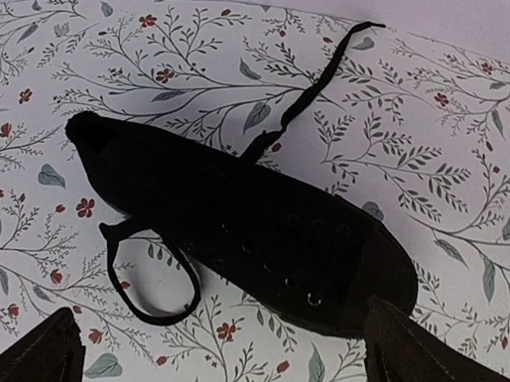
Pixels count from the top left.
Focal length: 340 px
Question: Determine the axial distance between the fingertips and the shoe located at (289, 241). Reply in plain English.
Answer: The along-axis distance from the fingertips to the shoe located at (289, 241) works out to 9cm.

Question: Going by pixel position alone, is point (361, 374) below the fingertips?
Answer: Yes.

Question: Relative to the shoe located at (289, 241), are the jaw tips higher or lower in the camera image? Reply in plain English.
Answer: In the camera image, the jaw tips appear lower than the shoe located at (289, 241).

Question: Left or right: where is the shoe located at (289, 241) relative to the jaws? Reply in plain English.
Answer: In this image, the shoe located at (289, 241) sits on the gripper's right.

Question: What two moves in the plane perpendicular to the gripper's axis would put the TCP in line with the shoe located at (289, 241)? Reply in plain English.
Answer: The sideways and vertical offset from the gripper's axis to the shoe located at (289, 241) is 4cm to the right and 4cm down.

